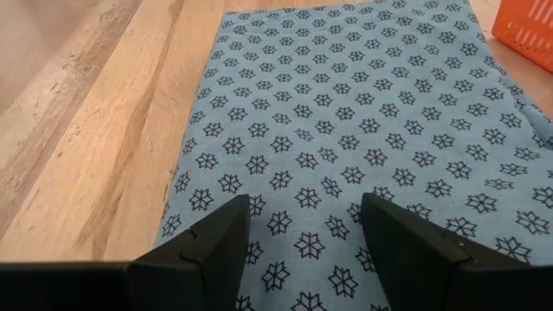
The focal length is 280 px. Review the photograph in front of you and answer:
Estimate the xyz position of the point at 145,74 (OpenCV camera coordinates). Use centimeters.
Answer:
(-9.7, -6.1, 20.3)

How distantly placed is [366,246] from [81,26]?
299 millimetres

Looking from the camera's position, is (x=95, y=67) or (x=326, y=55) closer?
(x=326, y=55)

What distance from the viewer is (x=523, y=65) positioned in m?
0.232

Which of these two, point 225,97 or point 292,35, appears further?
point 292,35

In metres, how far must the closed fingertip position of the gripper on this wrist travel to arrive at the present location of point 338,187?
0.017

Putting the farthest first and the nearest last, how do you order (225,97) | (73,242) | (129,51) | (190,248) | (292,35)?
(129,51)
(292,35)
(225,97)
(73,242)
(190,248)

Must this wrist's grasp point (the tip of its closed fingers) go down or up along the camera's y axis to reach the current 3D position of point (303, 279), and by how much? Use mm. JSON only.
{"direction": "down", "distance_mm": 23}

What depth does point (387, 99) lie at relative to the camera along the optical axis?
0.145 m

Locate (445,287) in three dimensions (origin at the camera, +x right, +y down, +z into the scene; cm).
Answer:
(3.6, 2.8, 6.0)

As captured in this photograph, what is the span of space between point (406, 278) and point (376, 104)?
93 mm

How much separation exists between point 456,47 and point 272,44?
0.352ft

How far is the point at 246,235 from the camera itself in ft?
0.313

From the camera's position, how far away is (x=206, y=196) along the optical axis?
0.116 meters

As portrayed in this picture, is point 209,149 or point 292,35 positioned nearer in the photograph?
point 209,149

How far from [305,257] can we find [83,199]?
10.8 cm

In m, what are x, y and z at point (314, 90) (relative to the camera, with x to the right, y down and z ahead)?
(0.020, -0.037, 0.154)

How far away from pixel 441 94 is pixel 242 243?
0.409ft

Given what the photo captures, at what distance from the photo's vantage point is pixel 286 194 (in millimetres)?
113

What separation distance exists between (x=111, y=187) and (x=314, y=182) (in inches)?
3.89

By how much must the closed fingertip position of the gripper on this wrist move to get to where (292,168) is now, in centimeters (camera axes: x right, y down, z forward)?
(-0.5, -1.4, 1.2)

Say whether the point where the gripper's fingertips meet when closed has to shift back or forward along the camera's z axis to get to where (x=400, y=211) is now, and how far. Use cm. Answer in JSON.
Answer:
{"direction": "back", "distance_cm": 2.2}

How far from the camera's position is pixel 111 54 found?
22.0 centimetres

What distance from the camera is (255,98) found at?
0.149 metres

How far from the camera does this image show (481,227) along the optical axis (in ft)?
0.328

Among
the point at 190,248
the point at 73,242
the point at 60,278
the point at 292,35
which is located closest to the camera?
the point at 60,278

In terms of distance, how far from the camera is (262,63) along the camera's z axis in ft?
0.558
